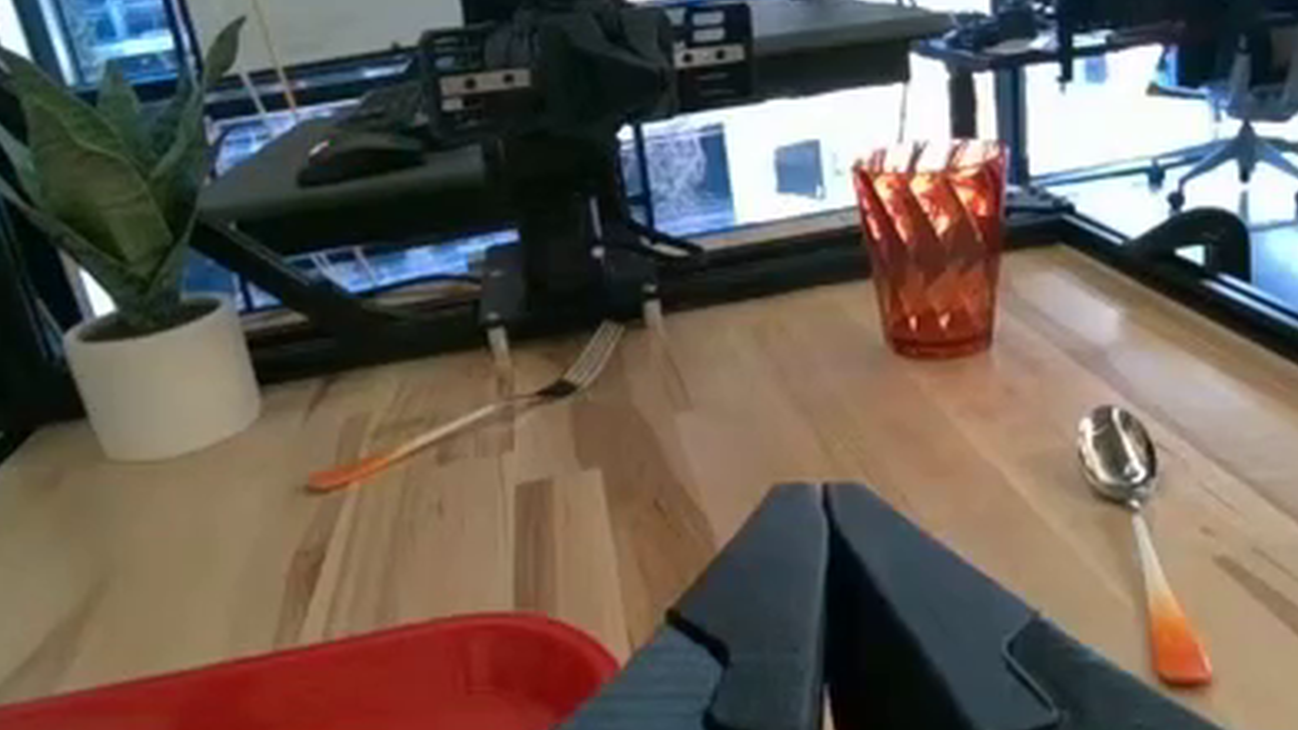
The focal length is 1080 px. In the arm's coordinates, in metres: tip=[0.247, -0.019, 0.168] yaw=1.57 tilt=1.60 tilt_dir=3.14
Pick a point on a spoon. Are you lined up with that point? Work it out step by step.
Spoon: at (1117, 449)
Spot straight below the gripper: below the image
Gap right in the image ≈ 0.143 m
Gap up in the image ≈ 0.342 m
Image right, in the arm's axes = (cos(yaw), sin(yaw)) = (cos(1.57), sin(1.57)) = (0.001, 1.000)
Image up, in the arm's axes = (-sin(yaw), cos(yaw)) = (-1.000, 0.001)
Move = gap right · image right + gap up · image up = 0.143 · (0.001, 1.000) + 0.342 · (-1.000, 0.001) = (-0.342, 0.143) m
Target = tip + move = (0.247, -0.019) + (-0.342, 0.143) = (-0.095, 0.124) m
Distance to move = √((-0.342)² + 0.143²) = 0.371 m
Lined up (within 0.02 m)? 0.371 ≥ 0.02, so no
